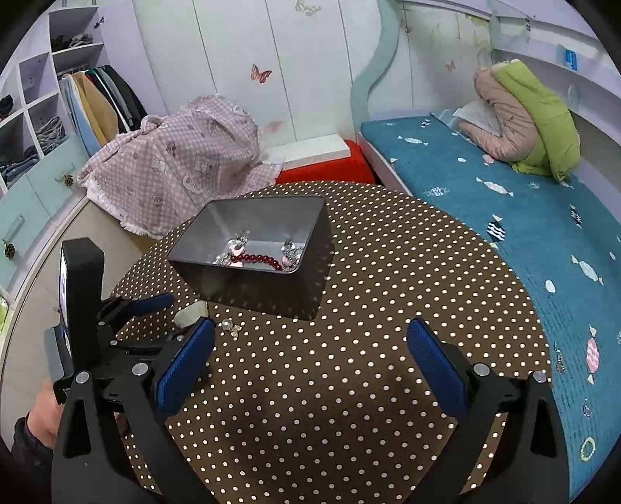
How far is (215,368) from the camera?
189 mm

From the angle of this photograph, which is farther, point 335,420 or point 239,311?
point 239,311

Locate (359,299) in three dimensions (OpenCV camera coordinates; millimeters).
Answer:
(45, 43, 214)

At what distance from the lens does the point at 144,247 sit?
960 mm

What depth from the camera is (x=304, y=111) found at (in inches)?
50.01

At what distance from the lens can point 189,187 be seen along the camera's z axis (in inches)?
29.67

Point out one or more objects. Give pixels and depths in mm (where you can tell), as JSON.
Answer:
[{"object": "red bead bracelet", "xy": [256, 260]}, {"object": "pendant", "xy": [190, 314], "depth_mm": 226}, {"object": "pink checked cloth", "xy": [175, 163], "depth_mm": 696}, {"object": "teal cover", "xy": [524, 240]}]

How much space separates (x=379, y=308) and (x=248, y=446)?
0.536 ft

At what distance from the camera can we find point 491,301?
175 millimetres

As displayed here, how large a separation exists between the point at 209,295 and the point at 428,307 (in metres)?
0.21

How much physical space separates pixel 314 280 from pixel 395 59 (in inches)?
59.95

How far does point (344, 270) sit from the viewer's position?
9.48 inches

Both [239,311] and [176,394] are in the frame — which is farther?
[239,311]

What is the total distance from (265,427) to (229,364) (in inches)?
2.65

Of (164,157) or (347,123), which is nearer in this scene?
(164,157)

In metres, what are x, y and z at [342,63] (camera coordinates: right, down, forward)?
(0.185, -1.093, 1.056)

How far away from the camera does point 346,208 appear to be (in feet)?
1.02

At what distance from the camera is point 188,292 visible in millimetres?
261
